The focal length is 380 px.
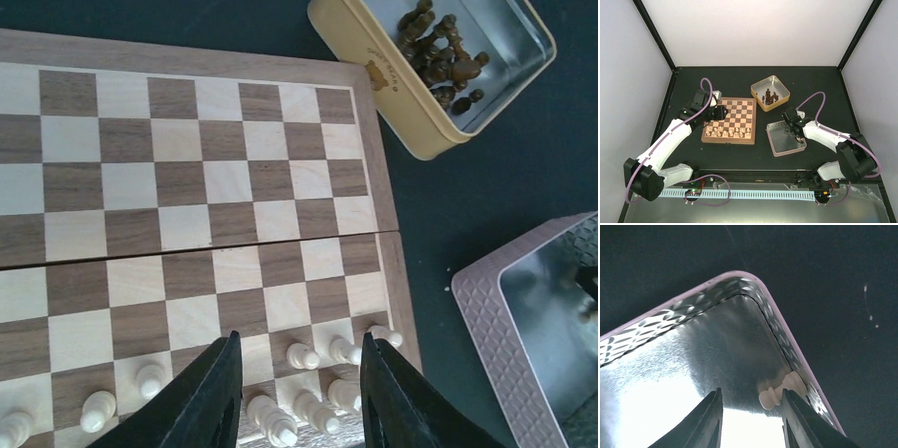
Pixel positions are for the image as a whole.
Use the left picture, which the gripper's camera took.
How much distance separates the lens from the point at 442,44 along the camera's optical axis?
379mm

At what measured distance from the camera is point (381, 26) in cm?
28.6

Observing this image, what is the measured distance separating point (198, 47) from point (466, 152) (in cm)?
26.6

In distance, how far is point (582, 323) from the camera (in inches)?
14.92

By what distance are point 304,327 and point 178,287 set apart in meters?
0.087

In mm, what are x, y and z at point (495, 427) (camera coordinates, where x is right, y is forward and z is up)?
(171, 321, -178)

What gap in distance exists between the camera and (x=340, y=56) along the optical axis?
332 mm

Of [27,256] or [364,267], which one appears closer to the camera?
[27,256]

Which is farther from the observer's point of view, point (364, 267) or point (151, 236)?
point (364, 267)

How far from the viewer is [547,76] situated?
44.2 cm

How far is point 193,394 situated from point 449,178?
343mm

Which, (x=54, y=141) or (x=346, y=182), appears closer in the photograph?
(x=54, y=141)

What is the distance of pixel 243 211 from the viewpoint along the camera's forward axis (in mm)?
253

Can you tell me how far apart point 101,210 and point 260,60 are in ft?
0.512

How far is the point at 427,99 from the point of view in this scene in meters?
0.293

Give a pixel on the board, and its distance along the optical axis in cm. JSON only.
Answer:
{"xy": [185, 188], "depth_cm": 24.2}

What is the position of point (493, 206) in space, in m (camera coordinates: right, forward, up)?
(0.193, 0.370, 0.017)

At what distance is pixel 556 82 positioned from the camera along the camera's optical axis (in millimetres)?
446
